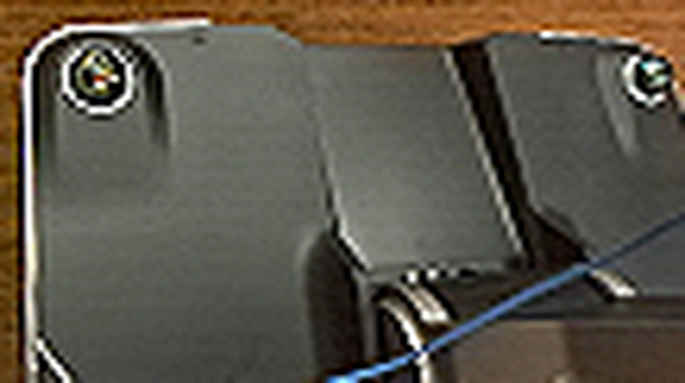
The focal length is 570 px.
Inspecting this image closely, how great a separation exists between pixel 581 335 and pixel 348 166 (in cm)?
28.4

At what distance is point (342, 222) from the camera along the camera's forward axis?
491mm

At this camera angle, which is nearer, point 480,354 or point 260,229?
point 480,354

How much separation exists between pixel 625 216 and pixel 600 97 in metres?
0.128

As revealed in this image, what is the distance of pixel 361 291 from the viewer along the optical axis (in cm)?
38.8

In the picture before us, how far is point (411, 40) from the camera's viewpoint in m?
0.896

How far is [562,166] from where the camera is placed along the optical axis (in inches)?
22.28

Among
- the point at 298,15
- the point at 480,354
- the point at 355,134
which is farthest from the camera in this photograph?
the point at 298,15

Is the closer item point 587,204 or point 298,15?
point 587,204

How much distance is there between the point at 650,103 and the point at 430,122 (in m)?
0.244

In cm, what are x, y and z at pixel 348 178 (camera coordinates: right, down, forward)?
(0.5, -1.1, 51.1)

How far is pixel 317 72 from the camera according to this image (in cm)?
54.7

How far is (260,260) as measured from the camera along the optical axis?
42.4 cm

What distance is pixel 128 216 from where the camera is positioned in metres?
0.407

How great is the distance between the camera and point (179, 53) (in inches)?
18.16

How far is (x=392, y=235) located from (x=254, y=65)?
0.188m

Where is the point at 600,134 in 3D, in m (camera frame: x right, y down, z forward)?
(0.256, -0.056, 0.596)

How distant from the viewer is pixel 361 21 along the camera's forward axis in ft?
2.849

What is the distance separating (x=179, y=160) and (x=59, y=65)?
0.112 meters

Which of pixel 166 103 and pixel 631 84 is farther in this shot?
pixel 631 84

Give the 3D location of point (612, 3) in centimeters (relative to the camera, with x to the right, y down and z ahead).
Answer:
(48.4, -34.0, 108.9)

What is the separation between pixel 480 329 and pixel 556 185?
0.274m

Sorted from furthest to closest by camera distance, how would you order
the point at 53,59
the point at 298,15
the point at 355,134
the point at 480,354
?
1. the point at 298,15
2. the point at 355,134
3. the point at 53,59
4. the point at 480,354
